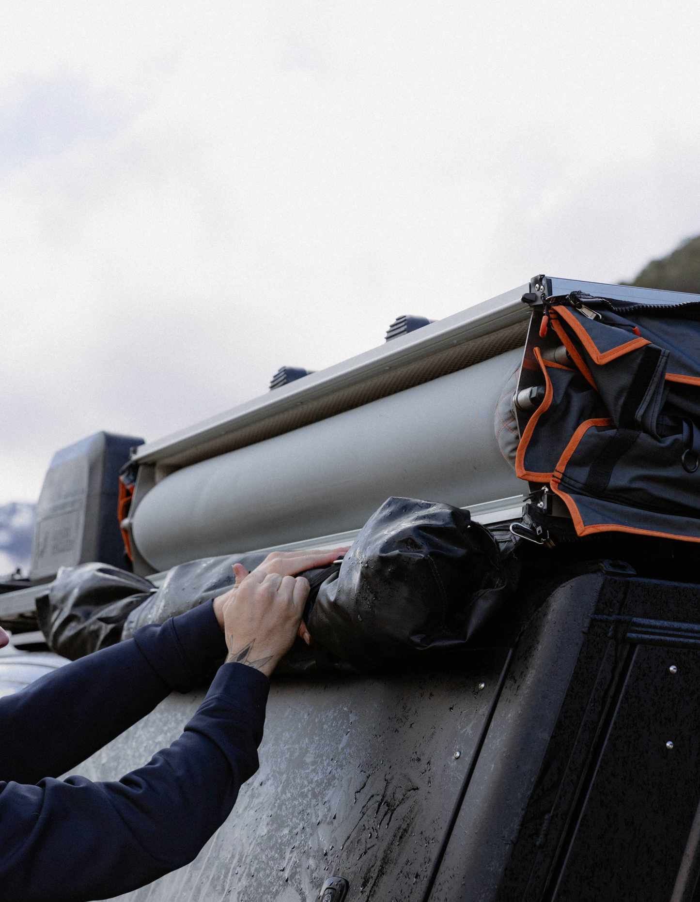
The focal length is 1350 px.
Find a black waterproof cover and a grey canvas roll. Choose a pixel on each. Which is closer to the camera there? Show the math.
Black waterproof cover: pixel (347, 599), depth: about 184.7 cm
Grey canvas roll: pixel (335, 473), depth: about 251.9 cm
Comparison: 184.7 < 251.9
Closer: black waterproof cover
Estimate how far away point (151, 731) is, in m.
2.363
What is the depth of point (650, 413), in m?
1.783
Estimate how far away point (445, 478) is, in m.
2.258
